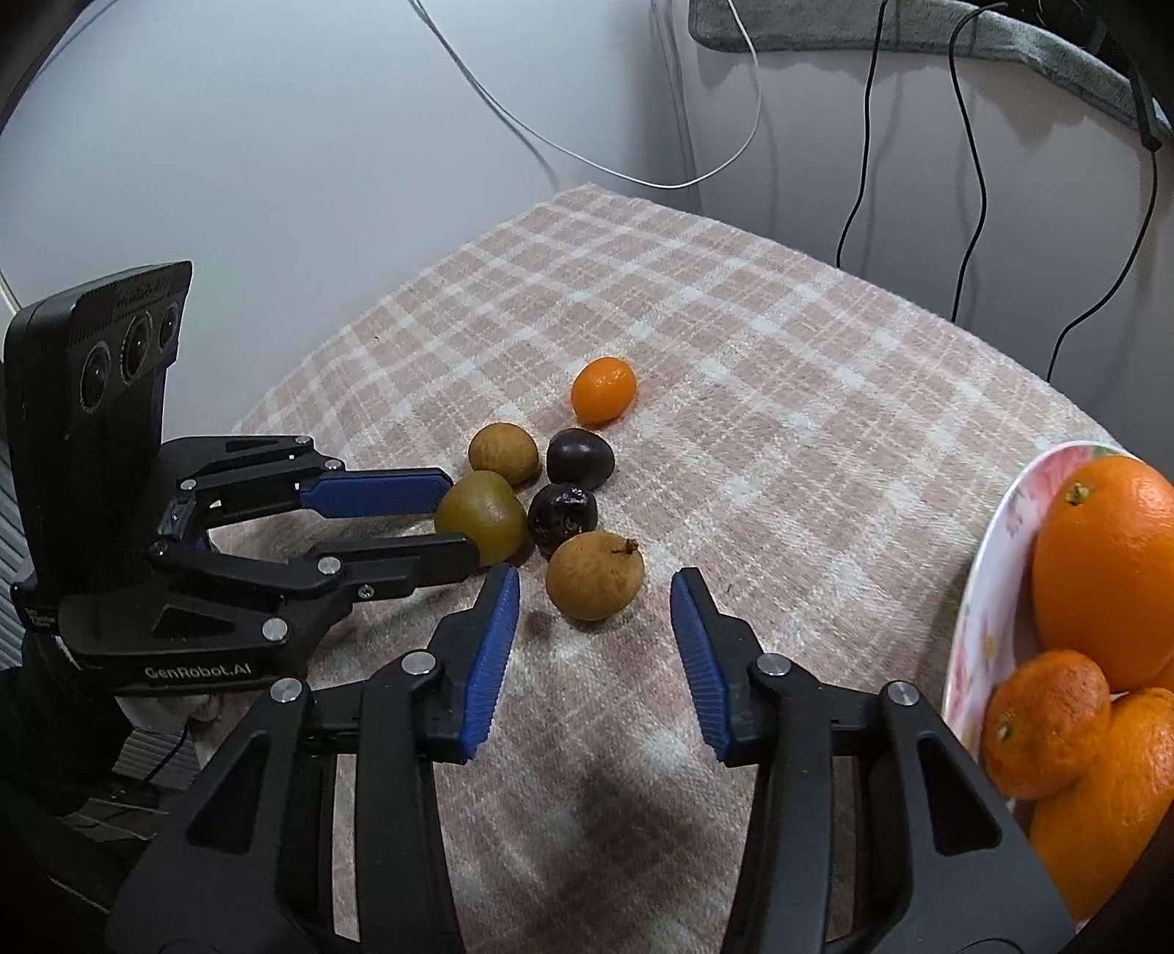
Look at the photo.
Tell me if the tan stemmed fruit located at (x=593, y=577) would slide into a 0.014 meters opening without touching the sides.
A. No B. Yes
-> A. No
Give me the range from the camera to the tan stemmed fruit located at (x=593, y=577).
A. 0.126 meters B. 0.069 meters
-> A. 0.126 meters
